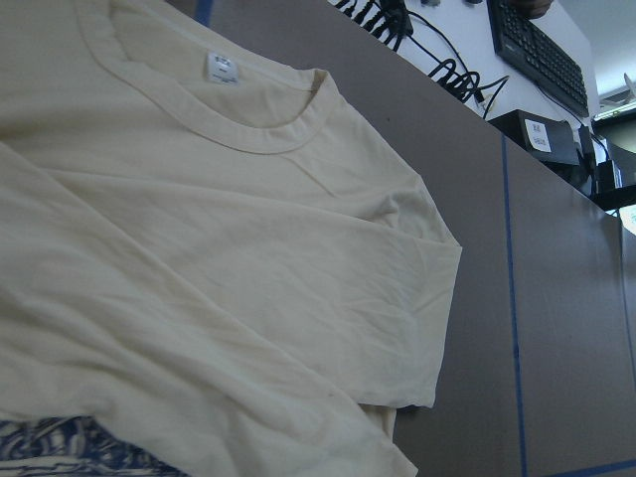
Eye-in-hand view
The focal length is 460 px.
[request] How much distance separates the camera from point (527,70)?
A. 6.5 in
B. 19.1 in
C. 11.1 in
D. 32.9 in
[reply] D.
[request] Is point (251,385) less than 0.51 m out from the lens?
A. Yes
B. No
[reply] A.
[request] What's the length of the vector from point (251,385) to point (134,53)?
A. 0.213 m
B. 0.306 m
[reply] A.
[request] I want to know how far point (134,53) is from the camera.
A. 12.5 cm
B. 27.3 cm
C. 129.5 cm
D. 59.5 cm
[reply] B.
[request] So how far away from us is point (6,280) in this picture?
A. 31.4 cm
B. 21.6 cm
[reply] B.
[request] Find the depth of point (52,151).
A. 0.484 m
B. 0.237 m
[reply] B.
